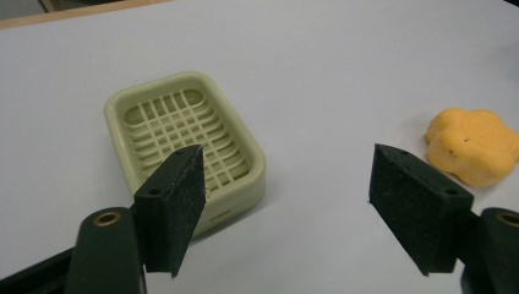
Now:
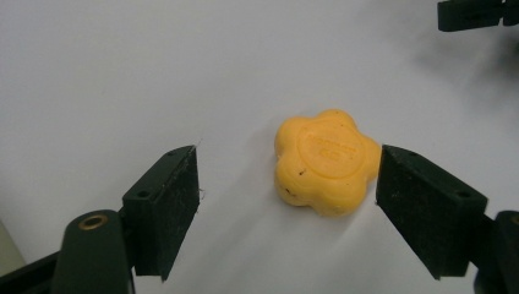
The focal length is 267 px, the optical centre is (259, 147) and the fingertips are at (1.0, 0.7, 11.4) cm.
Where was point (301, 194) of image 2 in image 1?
[462, 156]
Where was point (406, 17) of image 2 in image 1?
out of view
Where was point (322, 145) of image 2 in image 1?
[480, 127]
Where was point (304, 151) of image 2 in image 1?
[466, 128]
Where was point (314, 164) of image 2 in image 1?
[475, 137]
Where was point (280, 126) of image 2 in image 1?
[441, 112]
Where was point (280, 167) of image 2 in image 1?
[446, 135]
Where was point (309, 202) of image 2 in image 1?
[461, 167]
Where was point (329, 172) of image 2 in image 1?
[488, 144]
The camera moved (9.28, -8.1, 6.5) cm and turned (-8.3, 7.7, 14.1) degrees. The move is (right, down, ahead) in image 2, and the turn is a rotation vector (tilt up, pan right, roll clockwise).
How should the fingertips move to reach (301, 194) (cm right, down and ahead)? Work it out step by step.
In image 1: (462, 156)
Lens distortion: small
With the camera's turn undone = (462, 156) rotated by (8.3, -7.7, -14.1) degrees = (405, 76)
Parallax in y = 76 - 194 = -118 px
Pixels from centre = 76 - 147 = -71 px
Depth = (focal length × move down - pixels from centre × move ahead) / parallax = (267 × (-8.1) - (-71) × 6.5) / (-118) = (-2162.7 - (-461.5)) / (-118) = -1701.2 / (-118) = 14.4 cm
Right of the camera = (x - centre x) × depth / focal length = (301 - 259) × 14.4 / 267 = 2.3 cm
Down from the camera = (y - centre y) × depth / focal length = (194 - 147) × 14.4 / 267 = 2.5 cm
Offset = (right, down, depth) - fingertips = (2.3, 2.5, 14.4) - (1.0, 0.7, 11.4) = (1.3, 1.8, 3.0) cm
Between the fingers? no
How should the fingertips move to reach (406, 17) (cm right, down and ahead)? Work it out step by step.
In image 1: out of view, so can't triangulate
Depth ≈ 26.7 cm
Right of the camera ≈ 14.9 cm
Down from the camera ≈ -13.1 cm
Offset = (right, down, depth) - fingertips = (14.9, -13.1, 26.7) - (1.0, 0.7, 11.4) = (13.9, -13.8, 15.3) cm
Between the fingers? no
